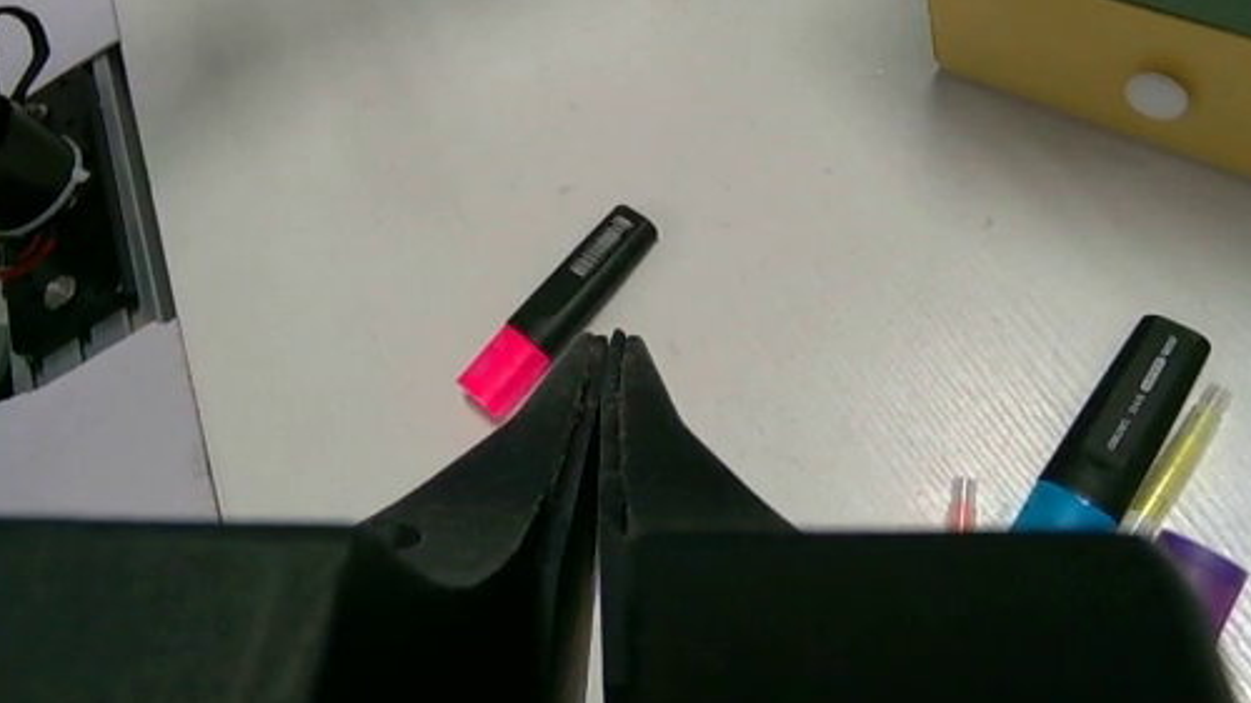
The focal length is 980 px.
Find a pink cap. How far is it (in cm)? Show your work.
Pixel: (509, 366)
Opposite edges: (477, 403), (532, 341)
Apparent span = √((532 - 477)² + (403 - 341)²) = 83 px
Physical span ≈ 3.4 cm
Distance from the camera = focal length · physical span / apparent span = 980 · 3.4 / 83 = 40.1 cm
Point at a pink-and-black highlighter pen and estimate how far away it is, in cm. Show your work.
Pixel: (596, 266)
Opposite edges: (479, 402), (641, 215)
Apparent span = √((641 - 479)² + (402 - 215)²) = 247 px
Physical span ≈ 10.4 cm
Distance from the camera = focal length · physical span / apparent span = 980 · 10.4 / 247 = 41.3 cm
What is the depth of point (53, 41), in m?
0.649
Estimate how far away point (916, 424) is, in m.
0.356
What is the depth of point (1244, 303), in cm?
34.2
